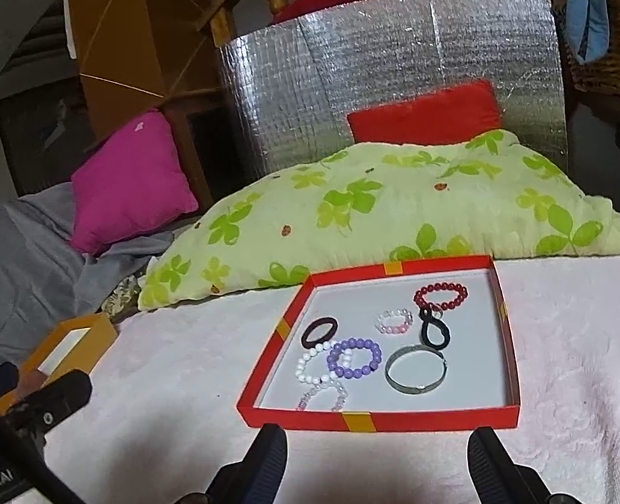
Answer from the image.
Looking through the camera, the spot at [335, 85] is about 1037 millimetres away.
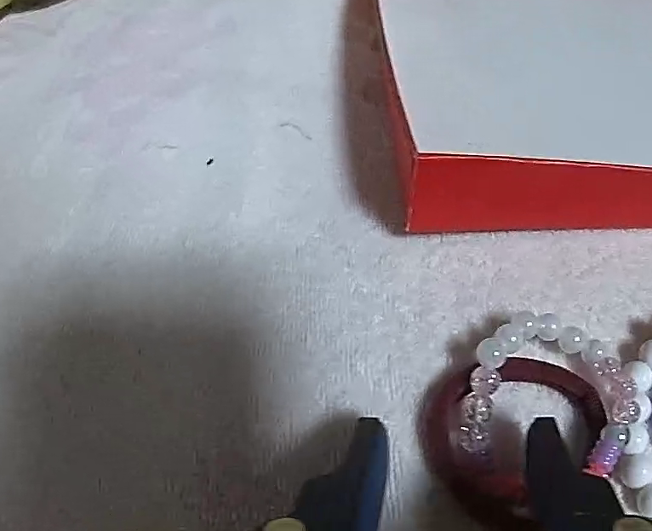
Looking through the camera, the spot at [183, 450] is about 130 millimetres away.
